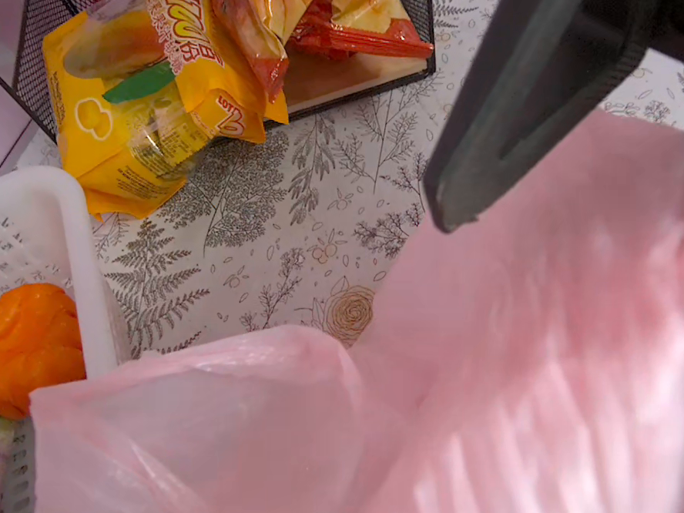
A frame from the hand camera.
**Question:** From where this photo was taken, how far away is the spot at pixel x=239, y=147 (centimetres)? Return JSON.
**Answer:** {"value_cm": 43.8}

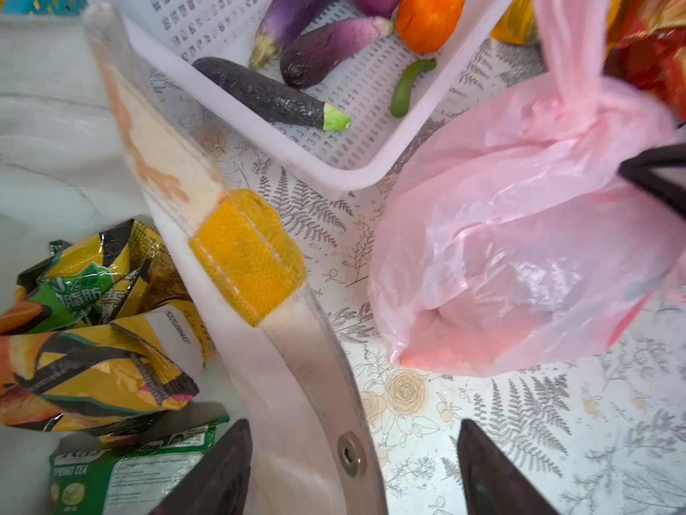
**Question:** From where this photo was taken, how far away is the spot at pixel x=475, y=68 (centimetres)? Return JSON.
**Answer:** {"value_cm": 38.8}

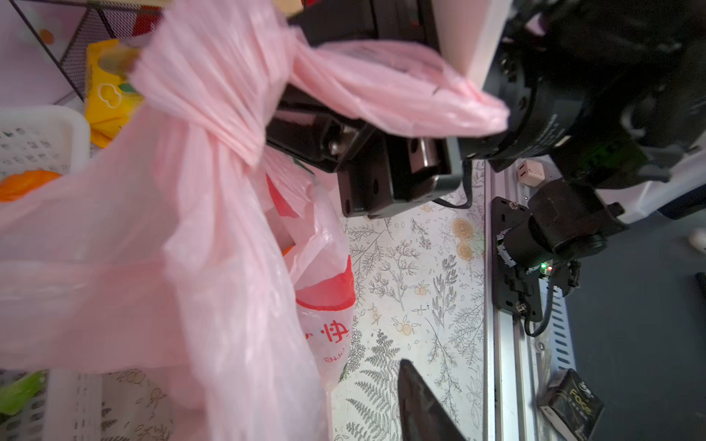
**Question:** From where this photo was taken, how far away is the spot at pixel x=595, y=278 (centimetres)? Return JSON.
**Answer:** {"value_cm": 41.5}

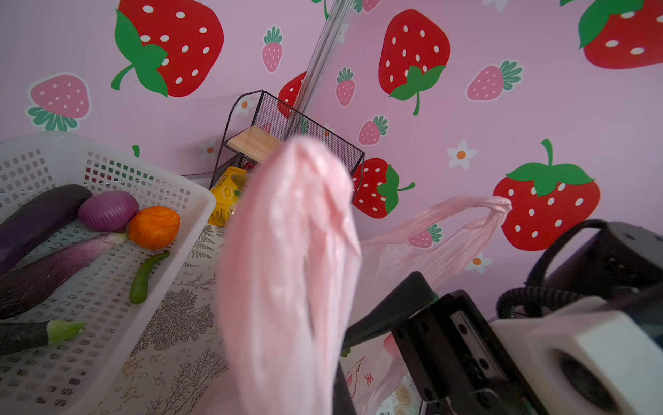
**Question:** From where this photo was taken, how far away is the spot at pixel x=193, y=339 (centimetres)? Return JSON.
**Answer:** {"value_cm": 33.8}

